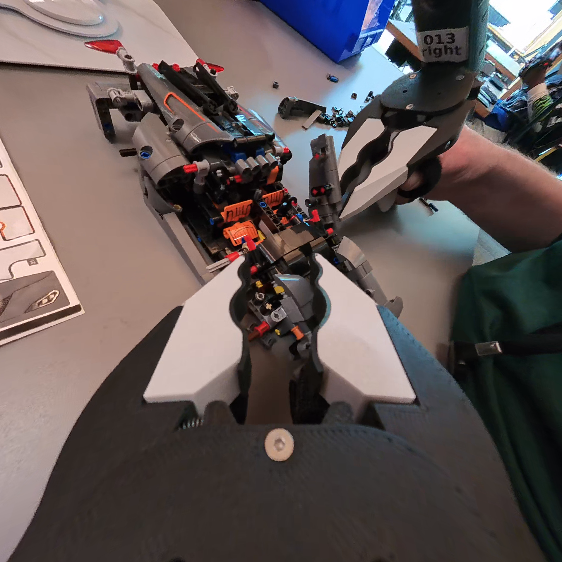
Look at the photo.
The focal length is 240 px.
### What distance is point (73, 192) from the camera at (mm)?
160

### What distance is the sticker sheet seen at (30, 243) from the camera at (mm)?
137

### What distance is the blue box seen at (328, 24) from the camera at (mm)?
430

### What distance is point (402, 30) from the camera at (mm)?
1302

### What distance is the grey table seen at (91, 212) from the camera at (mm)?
158

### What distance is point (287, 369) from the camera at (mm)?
162

